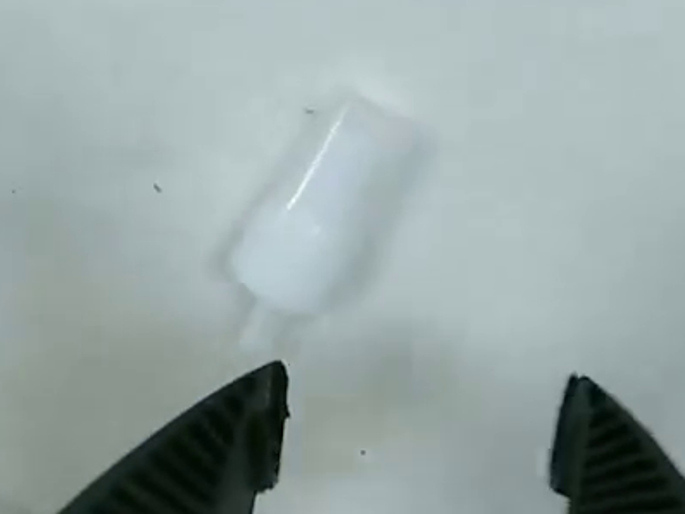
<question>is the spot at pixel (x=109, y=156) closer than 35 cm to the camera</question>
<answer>Yes</answer>
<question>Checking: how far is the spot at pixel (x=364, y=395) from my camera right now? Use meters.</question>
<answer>About 0.192 m</answer>
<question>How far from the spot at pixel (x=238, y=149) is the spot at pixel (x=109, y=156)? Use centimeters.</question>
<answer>About 2.8 cm</answer>
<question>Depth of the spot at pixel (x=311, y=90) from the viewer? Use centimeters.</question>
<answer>About 16.5 cm</answer>
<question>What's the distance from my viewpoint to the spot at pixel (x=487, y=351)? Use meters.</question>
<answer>About 0.186 m</answer>
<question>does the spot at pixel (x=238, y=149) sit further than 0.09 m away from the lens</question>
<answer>Yes</answer>
